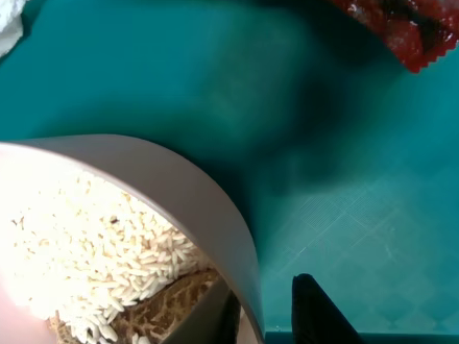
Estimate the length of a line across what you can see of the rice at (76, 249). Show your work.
Physical size: about 5.7 cm
Edges: (20, 207), (143, 300)
Apparent size = sqrt((143 - 20)^2 + (300 - 207)^2) = 154 px
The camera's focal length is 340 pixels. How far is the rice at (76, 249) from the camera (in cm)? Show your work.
Distance from the camera = focal length * physical size / apparent size = 340 * 5.7 / 154 = 12.6 cm
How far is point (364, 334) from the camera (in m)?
0.143
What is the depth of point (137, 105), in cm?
11.9
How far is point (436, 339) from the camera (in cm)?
13.7
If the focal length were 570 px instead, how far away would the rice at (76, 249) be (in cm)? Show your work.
Distance from the camera = focal length * physical size / apparent size = 570 * 5.7 / 154 = 21.1 cm
